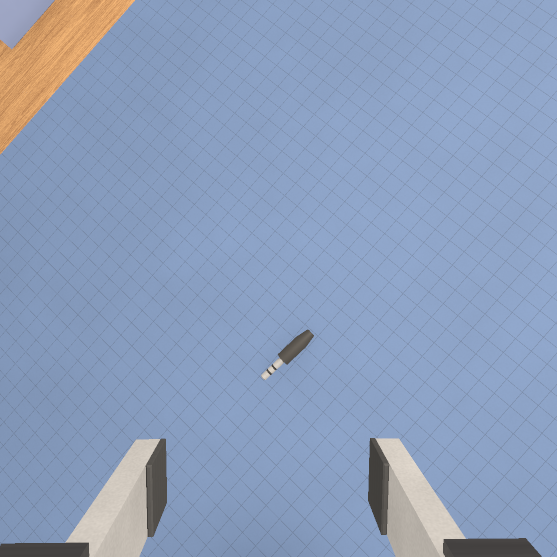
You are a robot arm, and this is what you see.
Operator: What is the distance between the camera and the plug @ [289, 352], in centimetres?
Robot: 19.3 cm
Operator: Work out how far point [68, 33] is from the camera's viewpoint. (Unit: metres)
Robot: 1.084 m
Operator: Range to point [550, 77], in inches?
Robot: 7.8 in
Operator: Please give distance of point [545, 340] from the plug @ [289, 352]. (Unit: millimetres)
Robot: 125 mm
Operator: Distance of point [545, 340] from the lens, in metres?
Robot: 0.186 m
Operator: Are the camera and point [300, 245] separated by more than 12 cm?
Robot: yes
